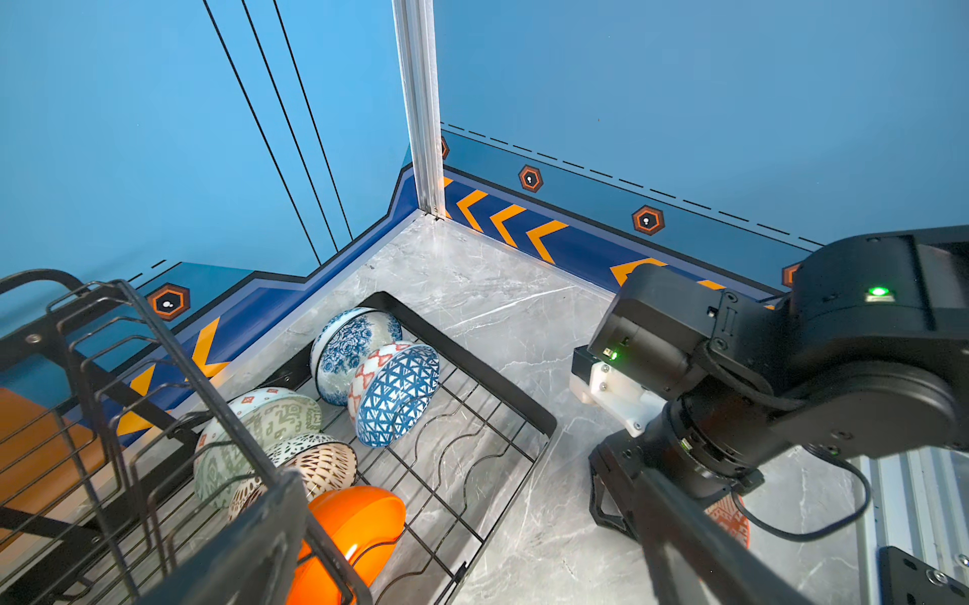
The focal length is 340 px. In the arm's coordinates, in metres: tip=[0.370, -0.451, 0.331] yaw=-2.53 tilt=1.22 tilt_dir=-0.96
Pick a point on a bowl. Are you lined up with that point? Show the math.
Bowl: pixel (365, 328)
Spot straight below the gripper: (468, 596)
Offset right in the image ≈ -0.121 m
Offset up in the image ≈ 0.221 m
Image right, in the arm's axes = (cos(yaw), sin(yaw)) = (cos(-2.53), sin(-2.53)) = (-0.819, -0.574)
Image up, in the arm's axes = (-sin(yaw), cos(yaw)) = (0.574, -0.819)
Move = offset right * image right + offset up * image up = -0.121 * (-0.819, -0.574) + 0.221 * (0.574, -0.819) = (0.226, -0.112) m
Goal = tip + move = (0.370, -0.451) + (0.226, -0.112) = (0.596, -0.563) m
Length of the move = sqrt(0.226^2 + (-0.112)^2) = 0.252 m
Lined up (within 0.02 m)? 0.252 >= 0.02, so no
